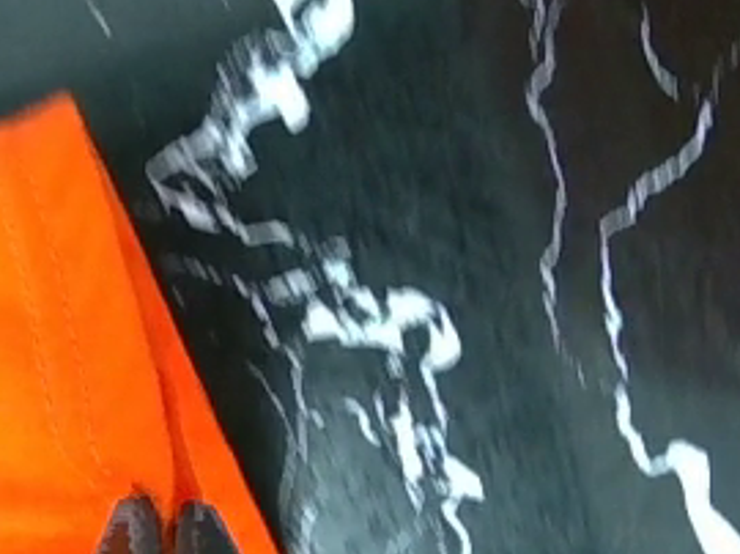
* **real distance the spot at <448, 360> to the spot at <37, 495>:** 8.9 cm
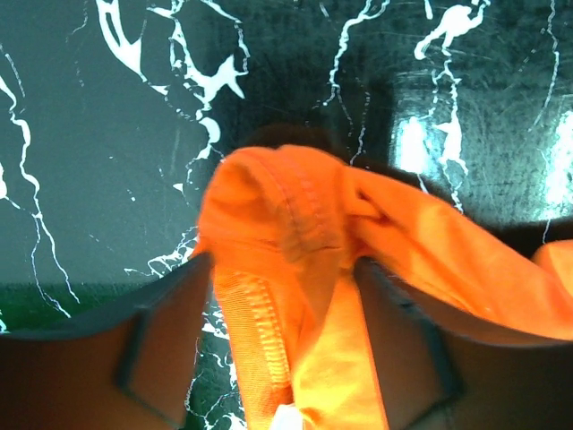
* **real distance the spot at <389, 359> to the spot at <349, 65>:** 9.7 cm
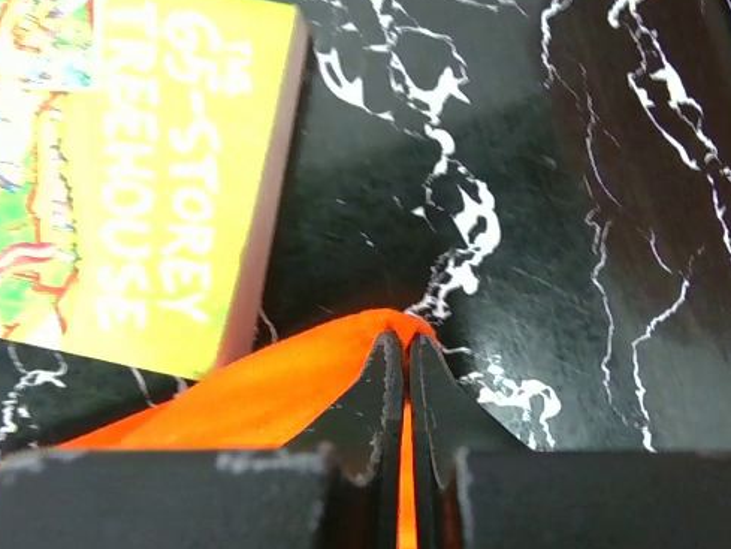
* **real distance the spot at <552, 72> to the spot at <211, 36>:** 12.4 cm
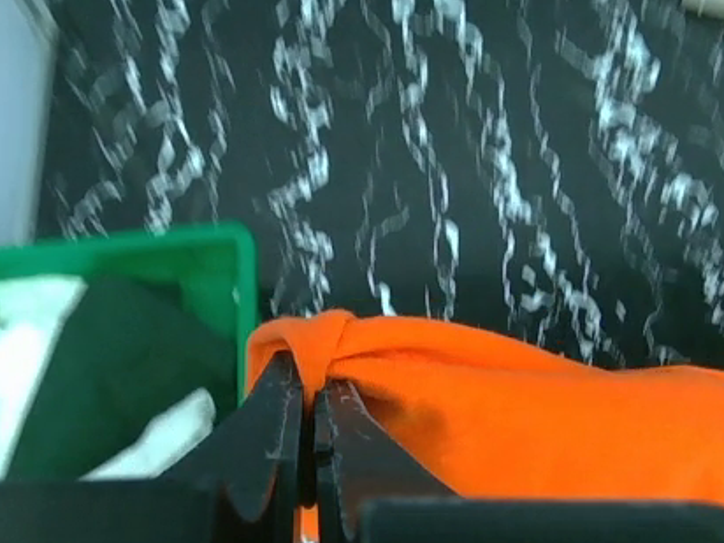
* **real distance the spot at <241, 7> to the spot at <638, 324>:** 44.5 cm
